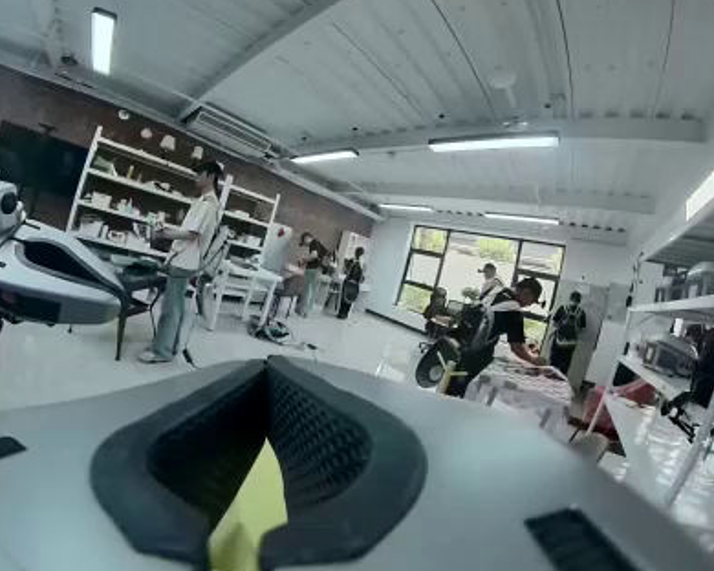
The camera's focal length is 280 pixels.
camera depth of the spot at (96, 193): 2309 millimetres
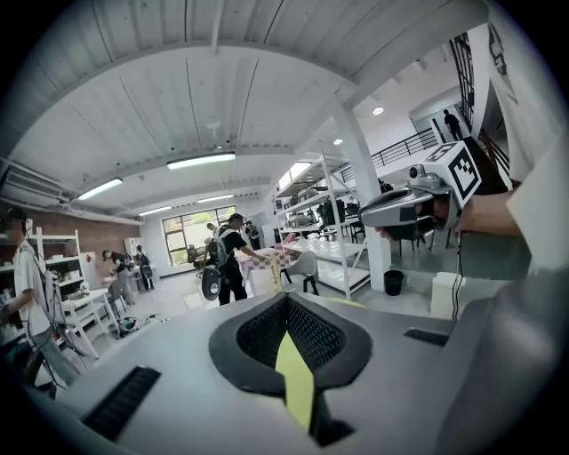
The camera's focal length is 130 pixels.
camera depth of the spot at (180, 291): 2813 millimetres
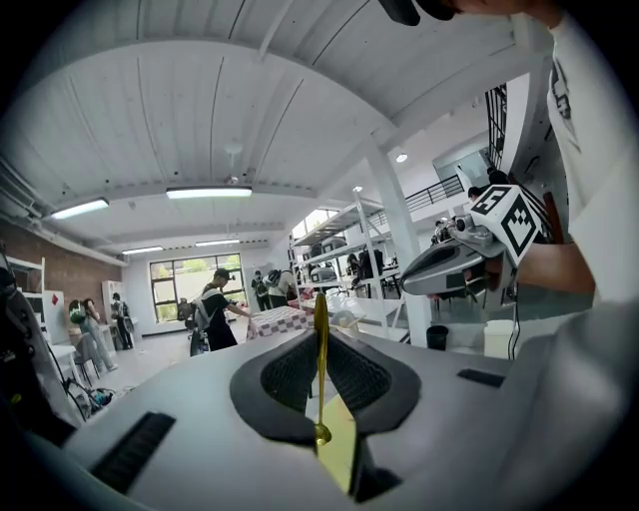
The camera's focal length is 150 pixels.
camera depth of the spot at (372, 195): 7644 millimetres
